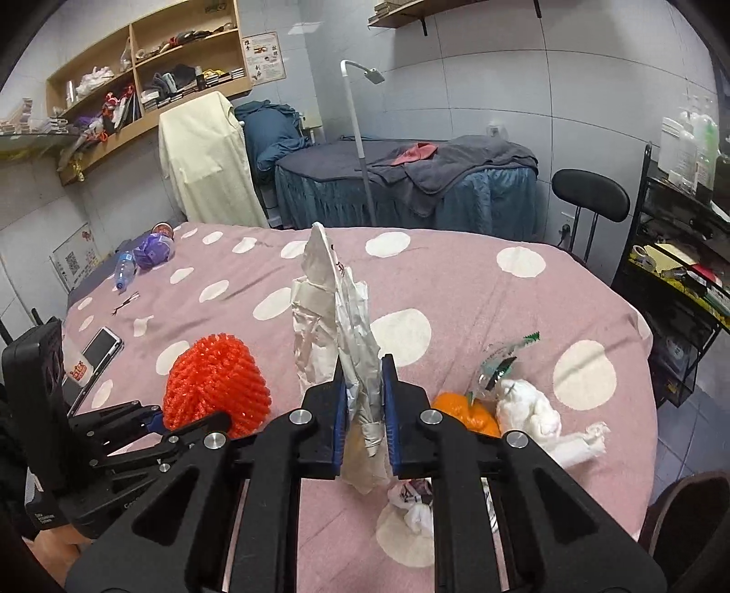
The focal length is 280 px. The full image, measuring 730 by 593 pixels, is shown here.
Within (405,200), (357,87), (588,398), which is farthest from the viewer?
(357,87)

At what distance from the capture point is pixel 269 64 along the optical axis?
189.1 centimetres

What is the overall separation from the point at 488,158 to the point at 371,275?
0.686m

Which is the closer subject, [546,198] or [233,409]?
[233,409]

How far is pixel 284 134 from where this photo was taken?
1.977 m

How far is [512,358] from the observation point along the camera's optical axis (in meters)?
0.188

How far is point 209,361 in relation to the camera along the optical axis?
16.3cm

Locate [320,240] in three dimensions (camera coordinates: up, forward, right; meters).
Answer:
(0.026, 0.130, -0.021)

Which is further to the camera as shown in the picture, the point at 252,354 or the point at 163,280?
the point at 163,280

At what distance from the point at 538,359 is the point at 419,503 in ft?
0.515

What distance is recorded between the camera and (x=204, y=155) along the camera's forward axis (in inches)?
44.64

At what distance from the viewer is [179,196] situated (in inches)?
45.37

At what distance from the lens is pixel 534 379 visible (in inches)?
8.01

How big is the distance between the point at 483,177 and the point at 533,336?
67.8 centimetres

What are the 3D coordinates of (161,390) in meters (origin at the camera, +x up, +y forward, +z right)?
(-0.128, 0.288, -0.276)

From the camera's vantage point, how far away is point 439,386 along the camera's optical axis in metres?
0.242

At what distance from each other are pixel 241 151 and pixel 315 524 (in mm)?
1553
